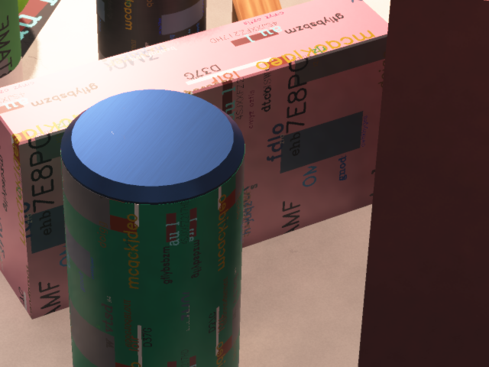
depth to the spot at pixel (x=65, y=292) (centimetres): 70.0
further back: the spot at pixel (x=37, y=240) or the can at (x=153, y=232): spot at pixel (x=37, y=240)
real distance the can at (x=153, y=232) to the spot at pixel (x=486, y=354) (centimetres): 12.2
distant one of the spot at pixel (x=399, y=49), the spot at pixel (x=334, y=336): spot at pixel (x=334, y=336)
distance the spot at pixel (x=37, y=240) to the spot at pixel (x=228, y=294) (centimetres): 9.5
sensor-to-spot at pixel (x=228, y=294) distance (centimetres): 62.3
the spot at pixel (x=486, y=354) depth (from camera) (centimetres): 57.6
